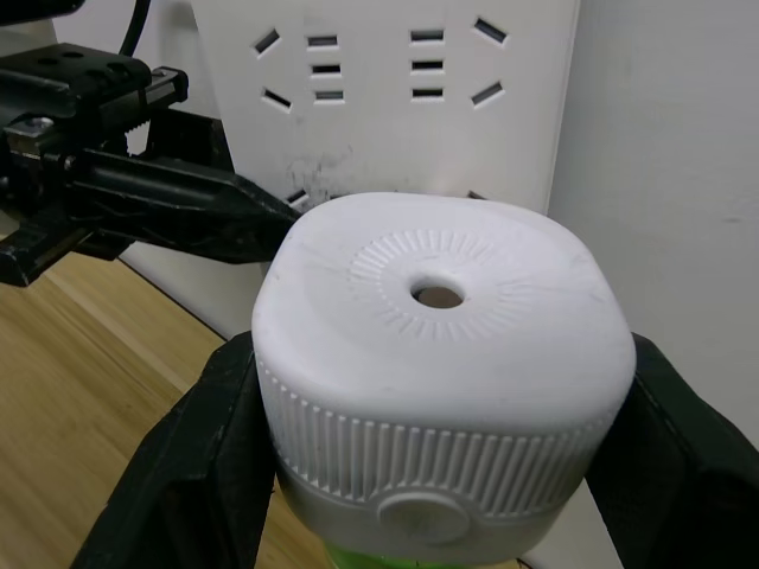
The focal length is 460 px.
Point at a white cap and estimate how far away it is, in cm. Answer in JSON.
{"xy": [439, 433], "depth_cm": 5.9}
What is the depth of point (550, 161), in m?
0.10
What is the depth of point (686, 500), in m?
0.06
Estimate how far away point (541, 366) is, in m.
0.06
